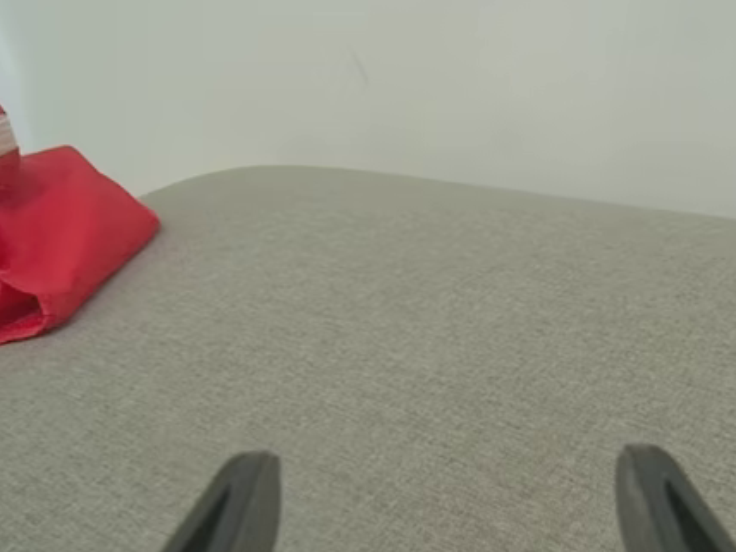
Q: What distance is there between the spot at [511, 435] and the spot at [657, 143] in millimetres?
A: 395 millimetres
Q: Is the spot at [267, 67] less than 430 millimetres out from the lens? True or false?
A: False
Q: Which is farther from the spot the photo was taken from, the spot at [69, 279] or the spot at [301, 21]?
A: The spot at [301, 21]
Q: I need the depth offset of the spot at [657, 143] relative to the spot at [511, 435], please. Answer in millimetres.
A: 336 millimetres
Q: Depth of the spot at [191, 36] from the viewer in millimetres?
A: 871 millimetres
